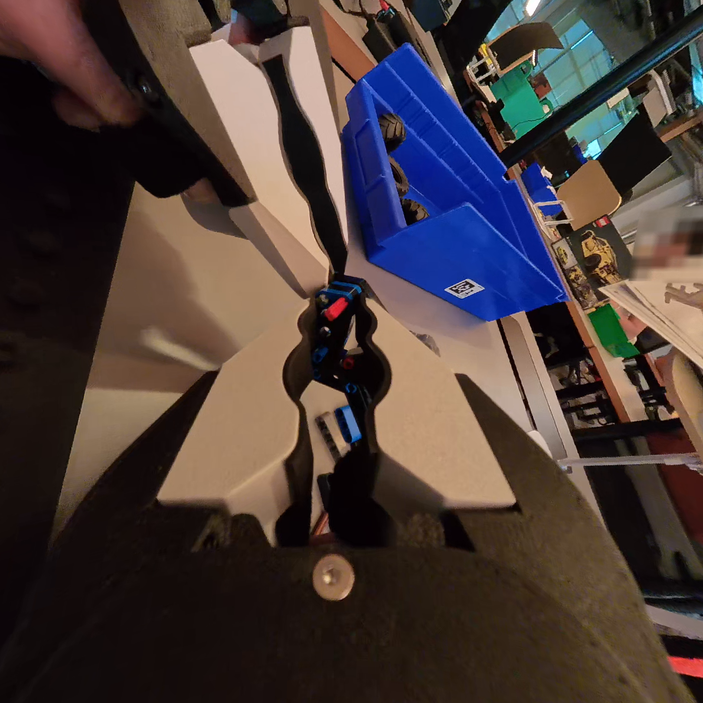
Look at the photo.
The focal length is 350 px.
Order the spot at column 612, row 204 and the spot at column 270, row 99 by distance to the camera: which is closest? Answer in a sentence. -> Of the two, the spot at column 612, row 204 and the spot at column 270, row 99, the one nearest the camera is the spot at column 270, row 99.
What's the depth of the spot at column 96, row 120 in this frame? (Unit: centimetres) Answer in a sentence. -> From the lens, the spot at column 96, row 120 is about 11.3cm away.
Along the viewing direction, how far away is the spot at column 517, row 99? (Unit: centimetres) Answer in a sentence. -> Measured from the camera, the spot at column 517, row 99 is 255.7cm away.
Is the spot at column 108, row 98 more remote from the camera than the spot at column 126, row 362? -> no
